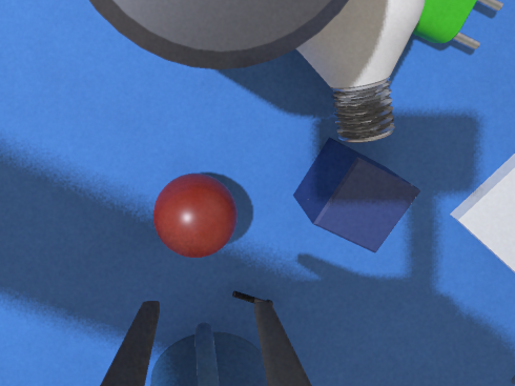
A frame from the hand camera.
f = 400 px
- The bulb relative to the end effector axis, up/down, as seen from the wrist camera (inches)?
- Move 3.9 inches up.
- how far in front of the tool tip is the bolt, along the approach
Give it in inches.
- Close to 3.4 inches.
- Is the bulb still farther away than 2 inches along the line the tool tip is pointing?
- No.
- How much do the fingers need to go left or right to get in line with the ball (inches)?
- 0.2 inches to the left, more or less.
